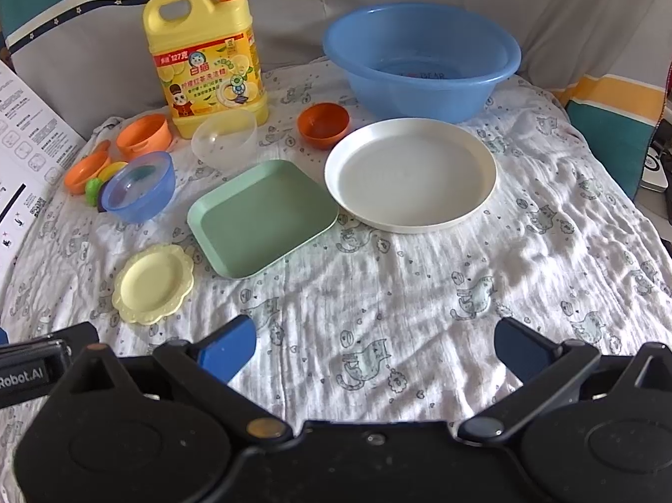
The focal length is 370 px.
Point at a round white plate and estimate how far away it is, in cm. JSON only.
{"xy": [411, 174], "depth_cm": 41.6}
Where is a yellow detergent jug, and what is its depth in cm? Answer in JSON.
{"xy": [206, 61], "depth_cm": 42.0}
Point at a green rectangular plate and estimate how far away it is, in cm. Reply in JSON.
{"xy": [262, 216], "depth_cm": 38.6}
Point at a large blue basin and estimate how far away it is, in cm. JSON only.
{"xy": [421, 59], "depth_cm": 58.8}
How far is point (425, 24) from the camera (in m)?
0.55
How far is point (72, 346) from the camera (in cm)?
14.1
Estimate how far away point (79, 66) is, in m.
0.51
